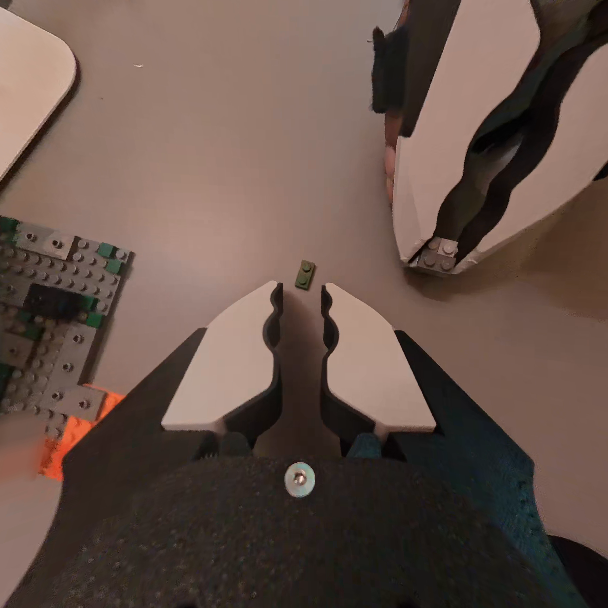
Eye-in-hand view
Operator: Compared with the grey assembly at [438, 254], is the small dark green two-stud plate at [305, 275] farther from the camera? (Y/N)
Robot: Y
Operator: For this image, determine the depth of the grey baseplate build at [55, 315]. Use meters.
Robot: It's about 0.13 m away.
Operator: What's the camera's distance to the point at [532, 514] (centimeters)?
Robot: 5 cm or so.
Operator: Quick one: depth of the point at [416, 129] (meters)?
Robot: That's 0.09 m.
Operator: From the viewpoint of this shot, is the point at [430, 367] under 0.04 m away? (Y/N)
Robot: N
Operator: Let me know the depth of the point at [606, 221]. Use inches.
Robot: It's roughly 6 in from the lens.
